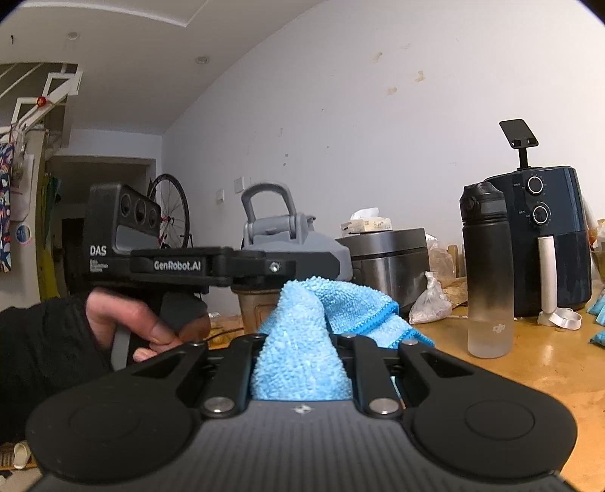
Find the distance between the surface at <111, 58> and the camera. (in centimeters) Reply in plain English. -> The surface at <111, 58> sits 128.2 cm from the camera.
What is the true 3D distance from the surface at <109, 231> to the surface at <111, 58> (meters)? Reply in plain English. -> Measured point to point, the surface at <109, 231> and the surface at <111, 58> are 2.153 m apart.
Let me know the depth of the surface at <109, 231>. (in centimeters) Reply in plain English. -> The camera sees the surface at <109, 231> at a depth of 16.6 cm.
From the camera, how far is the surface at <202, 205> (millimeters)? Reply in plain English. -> The camera is separated from the surface at <202, 205> by 2039 mm.
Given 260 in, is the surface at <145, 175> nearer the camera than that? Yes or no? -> Yes
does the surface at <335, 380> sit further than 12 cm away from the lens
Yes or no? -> No
